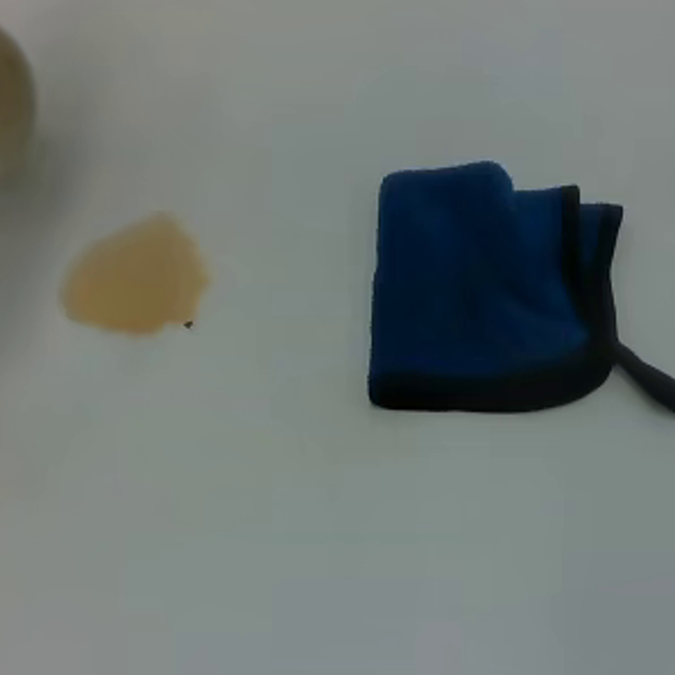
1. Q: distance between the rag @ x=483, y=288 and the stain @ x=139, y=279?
0.154 meters
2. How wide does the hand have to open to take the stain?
0.065 meters
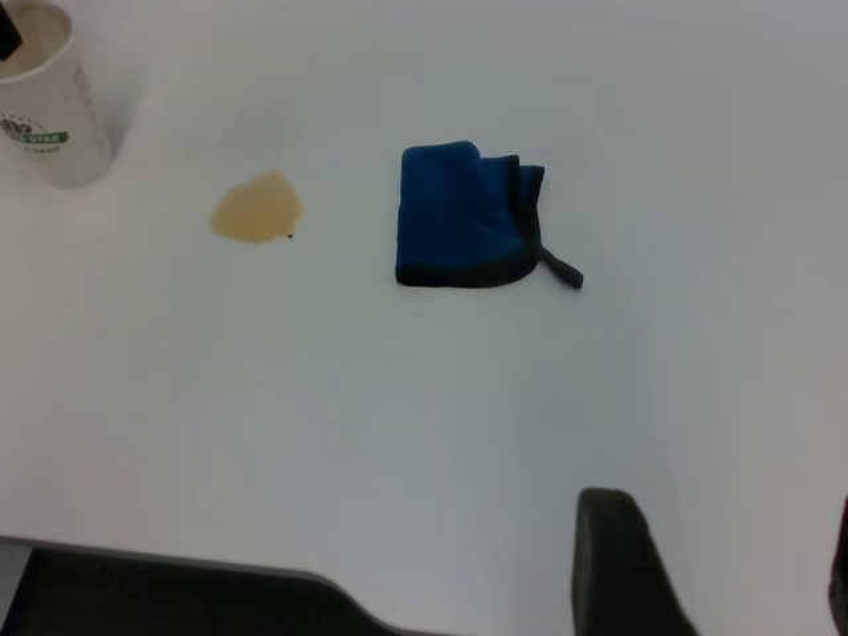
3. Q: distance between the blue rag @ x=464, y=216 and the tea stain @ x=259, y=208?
0.157 meters
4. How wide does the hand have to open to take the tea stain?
0.069 meters
